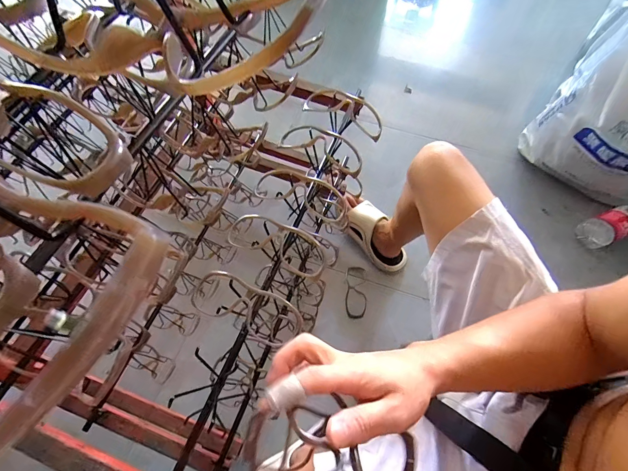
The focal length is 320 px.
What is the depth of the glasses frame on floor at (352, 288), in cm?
92.8
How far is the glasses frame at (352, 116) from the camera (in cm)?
57.7
